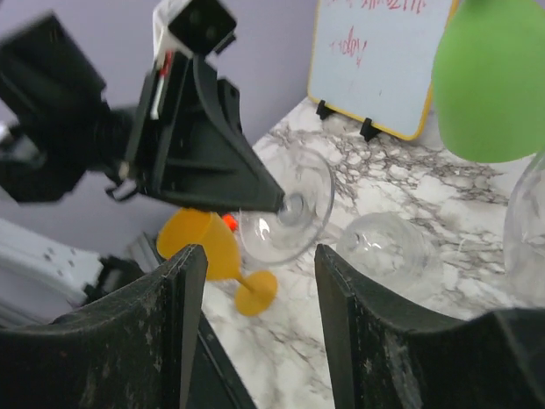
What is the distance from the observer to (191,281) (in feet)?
0.395

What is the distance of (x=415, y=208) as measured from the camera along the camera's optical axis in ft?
1.529

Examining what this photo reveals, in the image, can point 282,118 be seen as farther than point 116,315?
Yes

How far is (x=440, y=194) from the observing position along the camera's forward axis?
1.513ft

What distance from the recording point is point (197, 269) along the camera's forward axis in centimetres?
12.9

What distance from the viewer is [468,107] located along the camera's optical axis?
0.225 meters

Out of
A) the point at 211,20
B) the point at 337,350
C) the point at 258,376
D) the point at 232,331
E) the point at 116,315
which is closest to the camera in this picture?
the point at 116,315

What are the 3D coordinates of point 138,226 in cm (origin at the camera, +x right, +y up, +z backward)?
(-31.7, -5.3, -80.9)

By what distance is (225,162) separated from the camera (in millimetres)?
215

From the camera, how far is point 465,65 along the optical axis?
21.1 centimetres

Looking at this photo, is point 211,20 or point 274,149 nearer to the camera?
point 211,20

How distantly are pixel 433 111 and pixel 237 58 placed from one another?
43.7 cm

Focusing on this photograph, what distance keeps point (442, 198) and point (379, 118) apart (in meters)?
0.189

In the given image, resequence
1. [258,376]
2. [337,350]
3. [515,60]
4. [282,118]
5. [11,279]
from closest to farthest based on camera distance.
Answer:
[337,350]
[515,60]
[258,376]
[11,279]
[282,118]

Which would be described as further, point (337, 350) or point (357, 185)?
point (357, 185)

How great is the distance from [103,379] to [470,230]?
1.428 feet

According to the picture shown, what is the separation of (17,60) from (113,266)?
1.086 feet

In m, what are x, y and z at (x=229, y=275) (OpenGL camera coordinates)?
(-0.055, -0.091, -0.443)

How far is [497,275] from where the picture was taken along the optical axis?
14.11 inches

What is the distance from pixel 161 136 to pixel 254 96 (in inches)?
25.25

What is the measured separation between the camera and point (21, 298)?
687 millimetres

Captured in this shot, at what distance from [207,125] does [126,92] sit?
0.549 m

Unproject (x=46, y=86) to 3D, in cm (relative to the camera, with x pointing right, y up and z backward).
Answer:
(-15.7, 8.2, -23.7)
